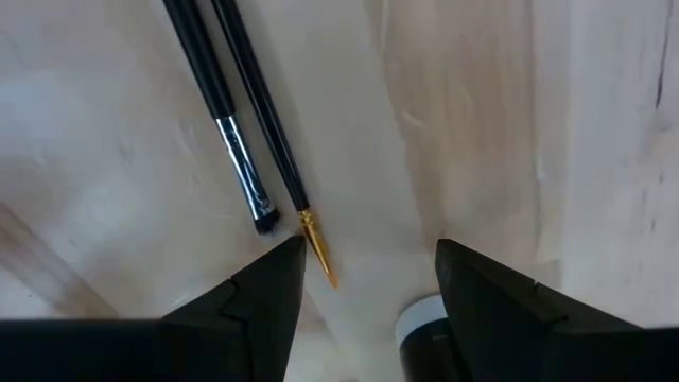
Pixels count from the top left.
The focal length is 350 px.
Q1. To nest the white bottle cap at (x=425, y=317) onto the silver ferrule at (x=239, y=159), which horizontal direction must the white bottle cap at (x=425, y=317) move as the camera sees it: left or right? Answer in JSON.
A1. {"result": "left"}

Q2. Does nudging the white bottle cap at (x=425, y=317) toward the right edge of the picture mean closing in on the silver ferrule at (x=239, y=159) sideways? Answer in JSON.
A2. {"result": "no"}

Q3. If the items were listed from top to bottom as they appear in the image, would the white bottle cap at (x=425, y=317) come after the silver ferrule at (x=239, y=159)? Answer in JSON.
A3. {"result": "yes"}

